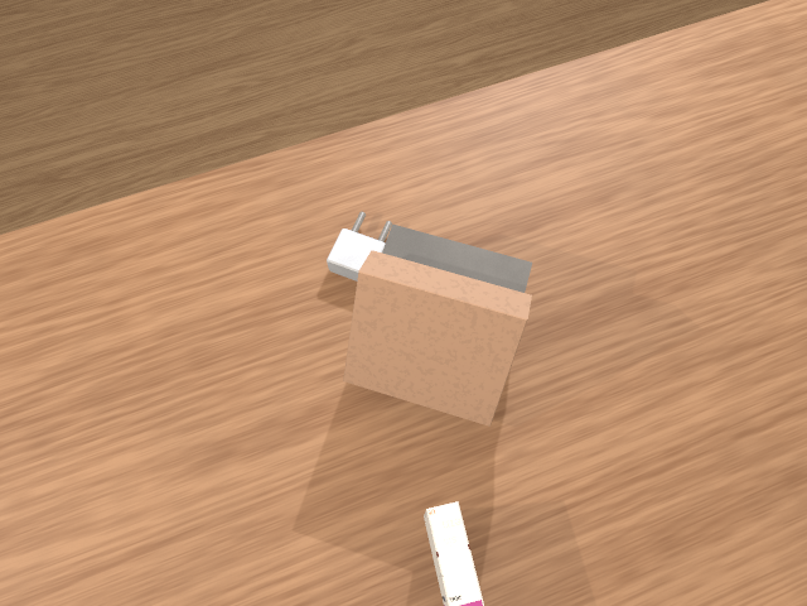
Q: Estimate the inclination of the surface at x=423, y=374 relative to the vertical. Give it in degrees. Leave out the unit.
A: 31
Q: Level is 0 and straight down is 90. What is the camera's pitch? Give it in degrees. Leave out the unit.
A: 67
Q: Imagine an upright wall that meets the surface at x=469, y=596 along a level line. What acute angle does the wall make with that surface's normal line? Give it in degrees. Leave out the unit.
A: 0
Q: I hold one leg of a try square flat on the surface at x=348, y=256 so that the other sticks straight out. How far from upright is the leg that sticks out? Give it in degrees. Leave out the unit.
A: 0
